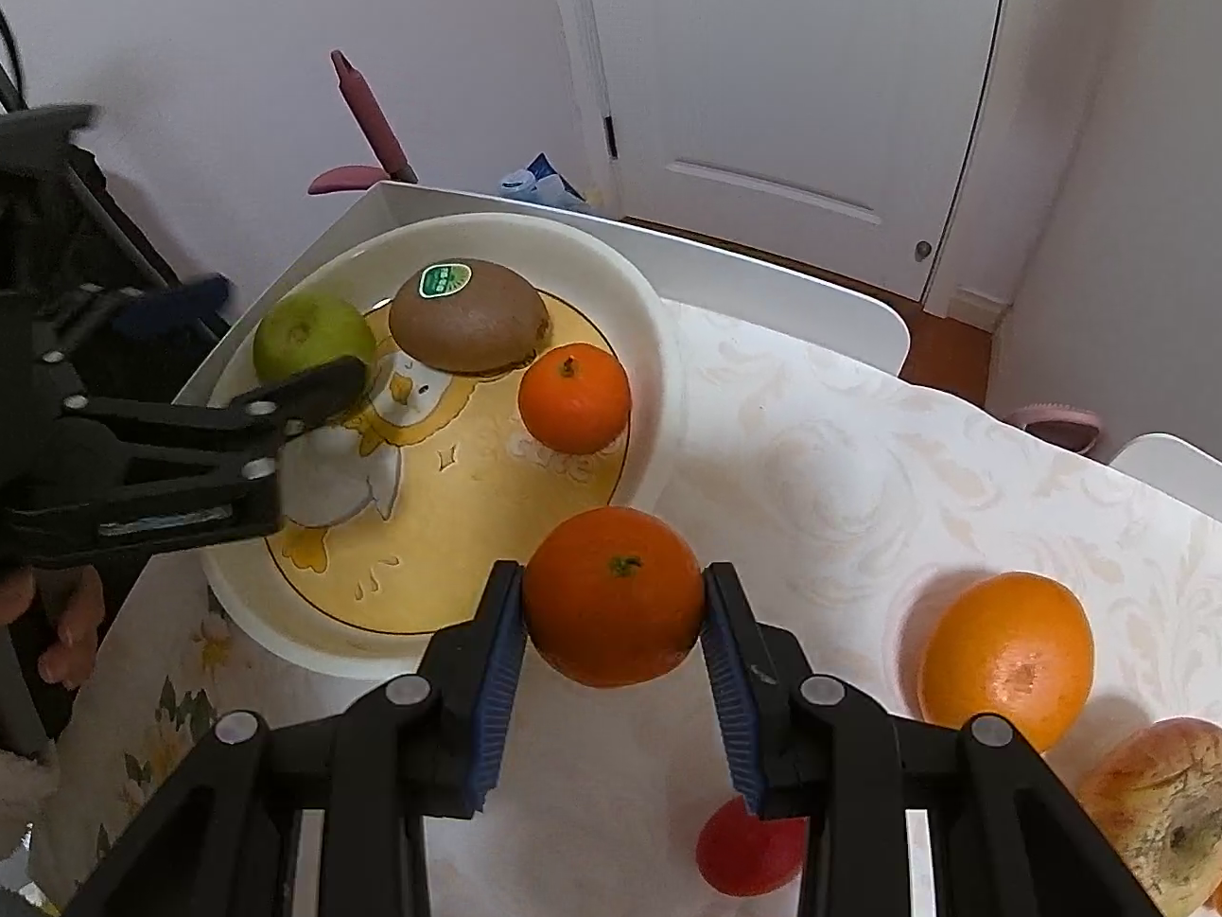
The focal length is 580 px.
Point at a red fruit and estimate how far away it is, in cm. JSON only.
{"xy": [746, 857], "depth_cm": 11.8}
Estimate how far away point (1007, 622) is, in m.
0.122
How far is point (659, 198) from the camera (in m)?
1.294
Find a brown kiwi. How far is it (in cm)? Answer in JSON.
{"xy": [467, 315], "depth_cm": 20.8}
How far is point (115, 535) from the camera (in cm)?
9.8
